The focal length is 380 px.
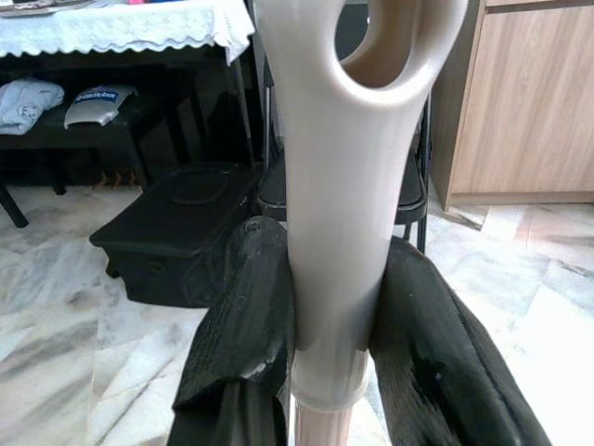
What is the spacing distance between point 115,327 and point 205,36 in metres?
0.842

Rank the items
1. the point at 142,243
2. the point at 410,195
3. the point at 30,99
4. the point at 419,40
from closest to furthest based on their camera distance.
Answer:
the point at 419,40 < the point at 410,195 < the point at 142,243 < the point at 30,99

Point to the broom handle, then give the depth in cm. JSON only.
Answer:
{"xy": [333, 187], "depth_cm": 6.5}

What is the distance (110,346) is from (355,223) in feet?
3.668

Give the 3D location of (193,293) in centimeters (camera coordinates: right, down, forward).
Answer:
(-29.3, 19.8, 104.5)

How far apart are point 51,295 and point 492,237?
140.5 centimetres

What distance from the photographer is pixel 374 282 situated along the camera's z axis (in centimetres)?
7.6

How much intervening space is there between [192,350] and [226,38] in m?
1.106

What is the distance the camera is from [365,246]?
0.231 feet

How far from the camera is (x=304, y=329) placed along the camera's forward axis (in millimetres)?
84

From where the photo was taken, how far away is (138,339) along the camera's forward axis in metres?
1.013

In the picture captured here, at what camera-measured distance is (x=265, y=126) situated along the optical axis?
3.107ft

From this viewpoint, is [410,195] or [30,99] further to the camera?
[30,99]

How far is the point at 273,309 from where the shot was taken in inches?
2.61

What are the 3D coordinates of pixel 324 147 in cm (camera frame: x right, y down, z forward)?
(0.4, -1.2, 6.2)

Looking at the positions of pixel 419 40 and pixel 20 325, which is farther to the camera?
pixel 20 325

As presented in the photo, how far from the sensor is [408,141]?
0.217 ft

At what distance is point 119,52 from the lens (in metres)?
1.091
